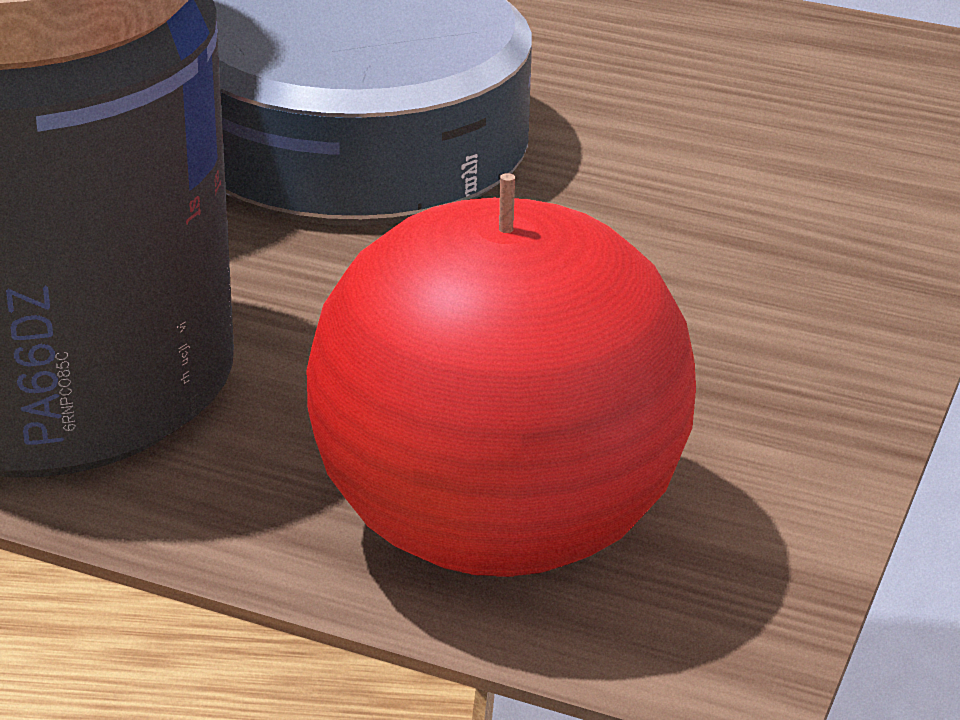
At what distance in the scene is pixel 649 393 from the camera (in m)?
0.35

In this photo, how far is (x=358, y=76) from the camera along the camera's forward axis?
0.47m

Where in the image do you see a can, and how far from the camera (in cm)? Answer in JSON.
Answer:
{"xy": [370, 104], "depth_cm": 46.9}

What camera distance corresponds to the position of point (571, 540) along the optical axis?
357mm

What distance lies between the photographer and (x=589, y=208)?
49.8cm

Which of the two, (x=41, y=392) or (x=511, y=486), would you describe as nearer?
(x=511, y=486)

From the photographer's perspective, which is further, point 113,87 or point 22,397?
point 22,397

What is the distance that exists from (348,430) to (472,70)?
149 mm

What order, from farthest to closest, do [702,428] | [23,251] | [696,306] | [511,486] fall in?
1. [696,306]
2. [702,428]
3. [23,251]
4. [511,486]

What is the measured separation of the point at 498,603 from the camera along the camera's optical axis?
0.38 m

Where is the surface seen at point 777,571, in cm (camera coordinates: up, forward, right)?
(-3.9, 38.4, 5.5)

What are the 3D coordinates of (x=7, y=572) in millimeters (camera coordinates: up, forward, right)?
(-39, 384, -86)

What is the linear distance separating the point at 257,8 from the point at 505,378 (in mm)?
194

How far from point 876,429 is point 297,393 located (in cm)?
11.8

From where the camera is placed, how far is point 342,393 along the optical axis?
0.35 m

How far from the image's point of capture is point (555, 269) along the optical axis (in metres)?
0.35

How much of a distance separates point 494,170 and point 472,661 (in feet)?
0.54

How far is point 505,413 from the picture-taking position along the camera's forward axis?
1.123 feet
